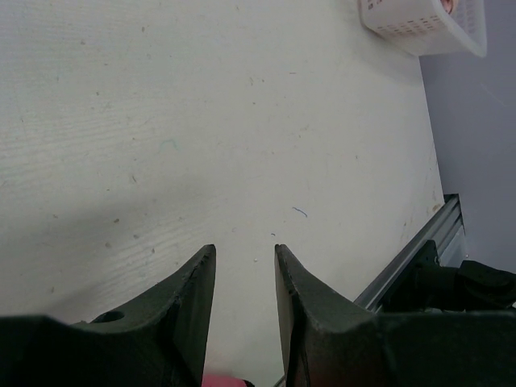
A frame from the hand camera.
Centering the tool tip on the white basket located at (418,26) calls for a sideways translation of 8 in to the right.
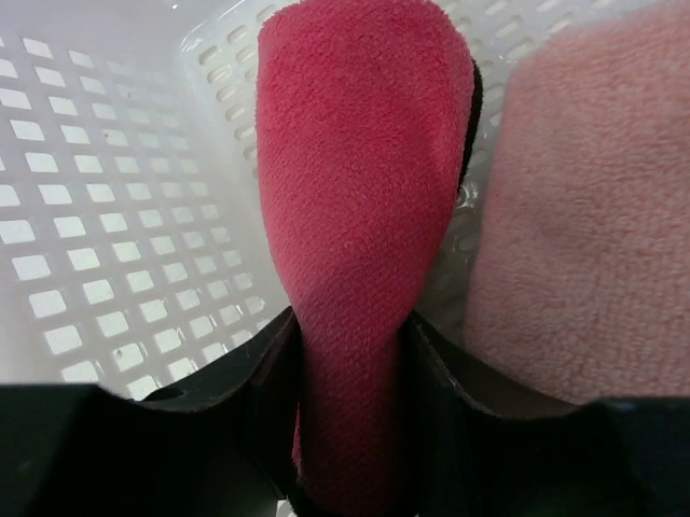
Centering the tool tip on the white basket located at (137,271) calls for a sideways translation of 3 in to the left.
